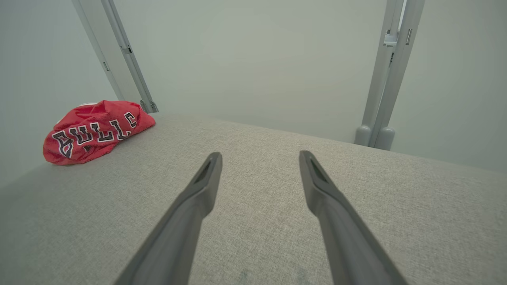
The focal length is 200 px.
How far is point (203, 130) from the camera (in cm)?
38.0
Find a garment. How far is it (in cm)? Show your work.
Location: (95, 132)
Opposite edges: (84, 105), (106, 154)
Apparent span = sqrt((106 - 84)**2 + (154 - 105)**2) = 54 px
Real span ~ 9.8 cm
Distance = focal length * real span / apparent span = 200 * 9.8 / 54 = 36.3 cm
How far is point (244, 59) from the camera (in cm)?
59.5
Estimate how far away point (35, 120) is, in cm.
57.5
